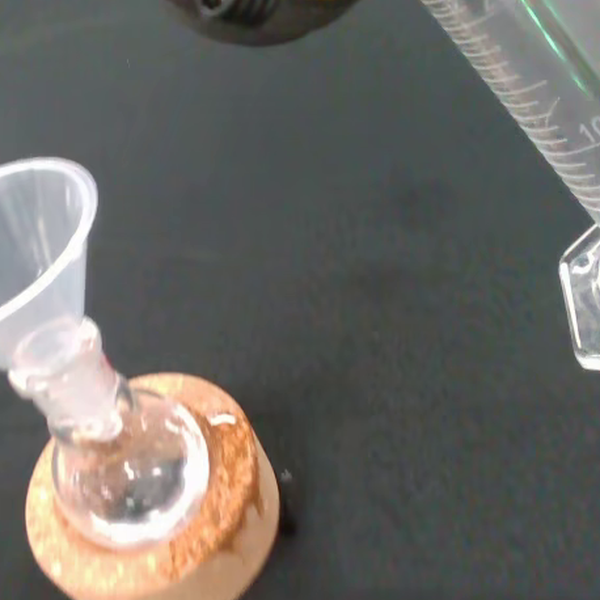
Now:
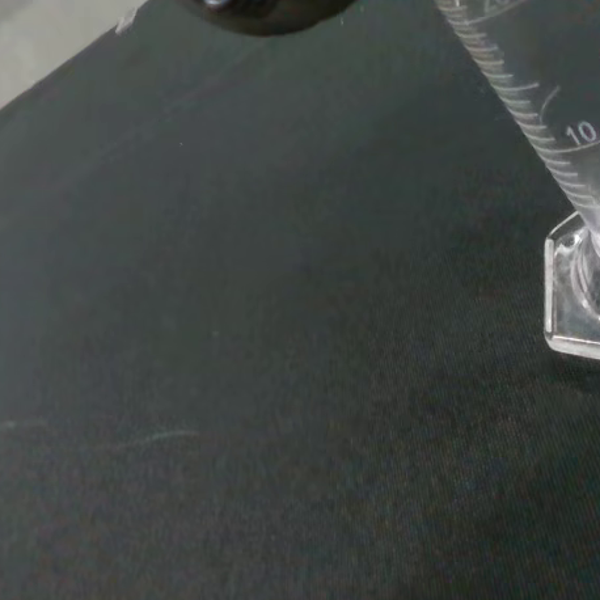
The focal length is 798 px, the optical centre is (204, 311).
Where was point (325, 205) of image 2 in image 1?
[332, 129]
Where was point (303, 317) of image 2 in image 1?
[301, 203]
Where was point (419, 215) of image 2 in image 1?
[391, 161]
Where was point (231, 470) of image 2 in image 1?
[239, 282]
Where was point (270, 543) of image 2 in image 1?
[258, 325]
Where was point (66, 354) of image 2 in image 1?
[116, 170]
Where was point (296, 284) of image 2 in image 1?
[301, 179]
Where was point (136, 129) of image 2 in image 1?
out of view
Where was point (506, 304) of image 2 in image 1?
[423, 235]
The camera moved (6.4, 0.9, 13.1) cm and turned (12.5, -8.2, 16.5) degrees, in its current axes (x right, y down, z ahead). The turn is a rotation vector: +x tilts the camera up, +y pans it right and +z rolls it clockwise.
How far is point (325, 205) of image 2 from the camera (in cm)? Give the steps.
In image 1: (332, 129)
Lens distortion: small
Corrected for the turn = (332, 129) rotated by (-12.5, 8.2, -16.5) degrees = (413, 256)
Disparity in x = 413 - 325 = 88 px
Pixels from centre = 413 - 204 = 209 px
Depth = (focal length * move right - pixels from centre * move ahead) / disparity = (798 * 6.4 - 209 * 13.1) / 88 = (5107.2 - 2737.9) / 88 = 2369.3 / 88 = 26.9 cm
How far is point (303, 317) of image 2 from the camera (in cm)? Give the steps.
In image 1: (301, 203)
Lens distortion: small
Corrected for the turn = (301, 203) rotated by (-12.5, 8.2, -16.5) degrees = (407, 335)
Disparity in x = 407 - 303 = 104 px
Pixels from centre = 407 - 204 = 203 px
Depth = (focal length * move right - pixels from centre * move ahead) / disparity = (798 * 6.4 - 203 * 13.1) / 104 = (5107.2 - 2659.3) / 104 = 2447.9 / 104 = 23.5 cm
